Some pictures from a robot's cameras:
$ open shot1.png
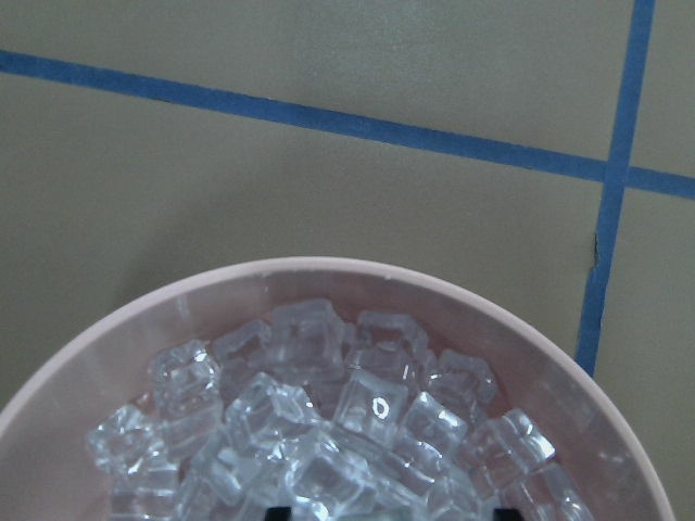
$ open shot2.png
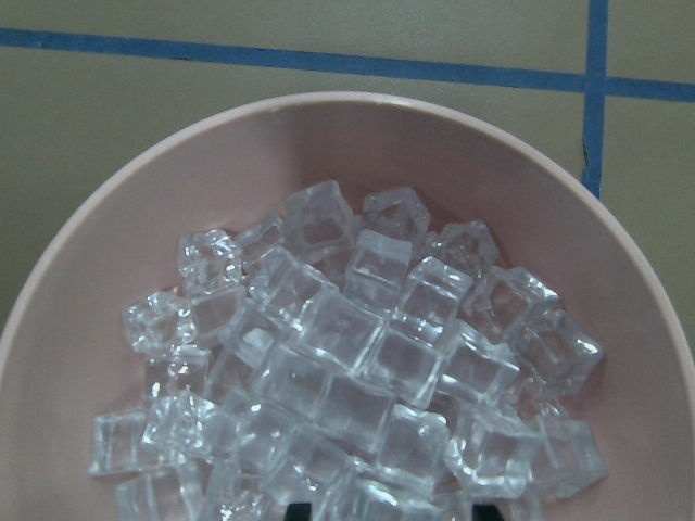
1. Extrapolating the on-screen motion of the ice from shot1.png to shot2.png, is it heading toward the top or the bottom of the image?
the top
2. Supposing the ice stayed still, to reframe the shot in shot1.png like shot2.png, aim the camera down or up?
down
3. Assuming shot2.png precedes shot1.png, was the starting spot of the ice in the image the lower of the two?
no
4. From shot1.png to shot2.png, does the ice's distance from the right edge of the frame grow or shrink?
grow
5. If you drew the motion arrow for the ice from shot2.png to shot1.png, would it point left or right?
right
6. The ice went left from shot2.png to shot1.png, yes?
no
